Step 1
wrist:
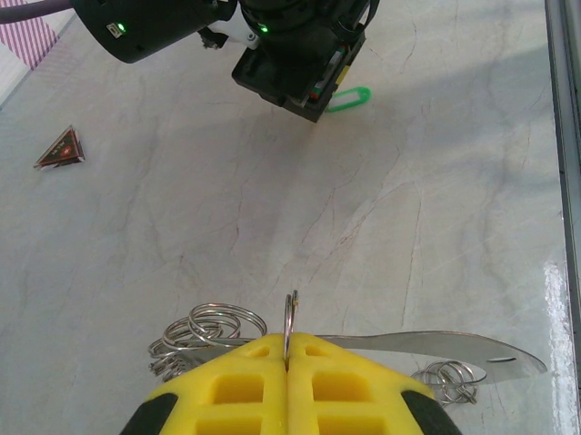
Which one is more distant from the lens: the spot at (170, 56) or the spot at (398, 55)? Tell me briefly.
The spot at (170, 56), it's more distant.
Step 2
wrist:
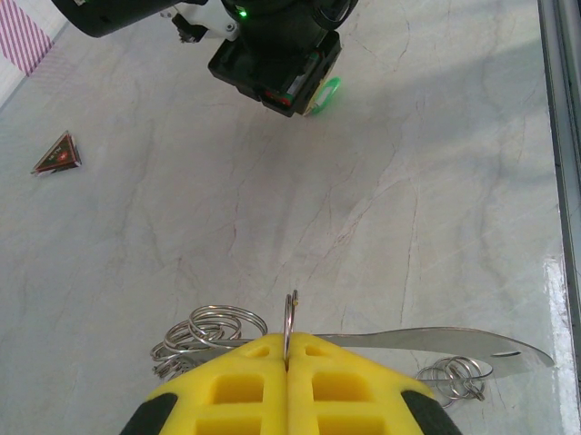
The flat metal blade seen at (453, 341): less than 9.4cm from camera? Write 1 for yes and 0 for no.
0
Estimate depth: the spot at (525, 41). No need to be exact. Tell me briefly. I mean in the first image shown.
Around 33cm.
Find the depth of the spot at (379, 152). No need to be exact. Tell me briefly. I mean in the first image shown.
Maybe 31cm.
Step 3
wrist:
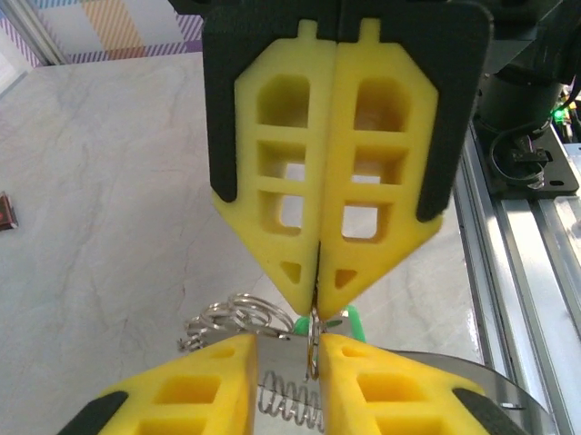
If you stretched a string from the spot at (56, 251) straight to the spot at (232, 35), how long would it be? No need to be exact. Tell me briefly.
Somewhere around 38cm.
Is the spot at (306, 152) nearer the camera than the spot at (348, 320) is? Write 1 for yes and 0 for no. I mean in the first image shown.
0
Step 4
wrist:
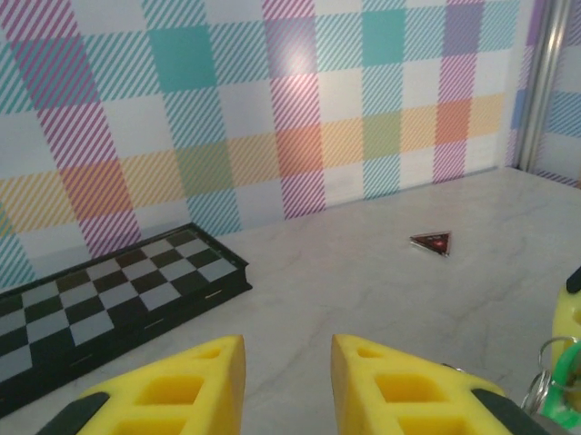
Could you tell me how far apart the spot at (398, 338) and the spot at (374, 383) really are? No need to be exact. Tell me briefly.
Looks like 36cm.
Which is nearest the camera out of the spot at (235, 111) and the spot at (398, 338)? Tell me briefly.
Looks like the spot at (398, 338).
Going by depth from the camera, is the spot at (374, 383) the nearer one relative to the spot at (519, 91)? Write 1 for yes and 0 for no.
1
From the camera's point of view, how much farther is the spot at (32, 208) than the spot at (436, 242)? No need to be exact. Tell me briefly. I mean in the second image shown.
About 15cm.
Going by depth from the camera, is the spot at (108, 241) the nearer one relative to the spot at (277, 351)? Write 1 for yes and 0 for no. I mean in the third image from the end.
0
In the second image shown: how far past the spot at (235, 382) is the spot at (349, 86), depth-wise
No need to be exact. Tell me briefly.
28cm more distance.
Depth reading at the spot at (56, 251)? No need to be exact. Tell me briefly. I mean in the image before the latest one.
Roughly 36cm from the viewpoint.
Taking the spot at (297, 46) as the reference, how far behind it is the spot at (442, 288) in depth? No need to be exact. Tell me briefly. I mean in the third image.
Close to 21cm.
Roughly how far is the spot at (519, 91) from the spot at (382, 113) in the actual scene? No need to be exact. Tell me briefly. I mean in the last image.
Best guess: 35cm.
